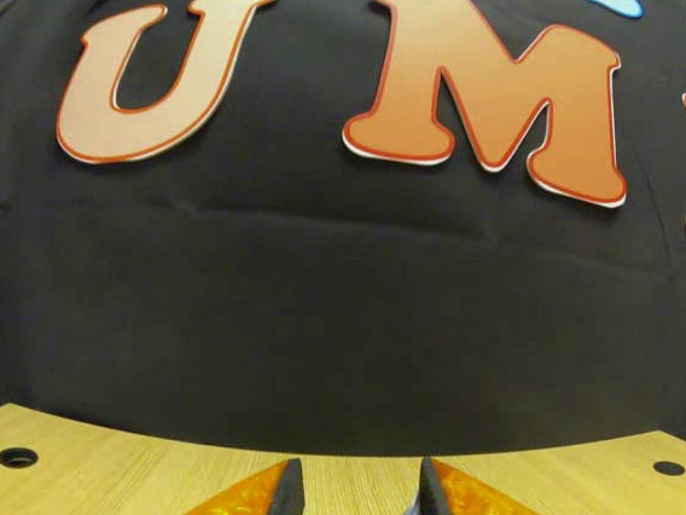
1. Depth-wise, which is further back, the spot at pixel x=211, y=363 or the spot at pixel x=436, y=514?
The spot at pixel x=211, y=363 is the more distant one.
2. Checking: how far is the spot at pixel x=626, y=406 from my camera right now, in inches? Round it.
Roughly 19 inches from the viewpoint.
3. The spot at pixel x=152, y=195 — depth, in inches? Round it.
It's roughly 17 inches from the lens.
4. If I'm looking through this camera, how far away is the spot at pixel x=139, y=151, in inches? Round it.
Its depth is about 16 inches.
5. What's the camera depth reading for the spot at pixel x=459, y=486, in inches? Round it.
Approximately 4 inches.
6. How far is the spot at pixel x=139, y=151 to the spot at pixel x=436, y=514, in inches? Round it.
Close to 20 inches.
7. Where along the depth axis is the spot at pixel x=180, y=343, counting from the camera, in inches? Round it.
I'd estimate 17 inches.
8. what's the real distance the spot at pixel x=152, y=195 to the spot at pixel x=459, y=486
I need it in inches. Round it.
About 18 inches, straight-line.
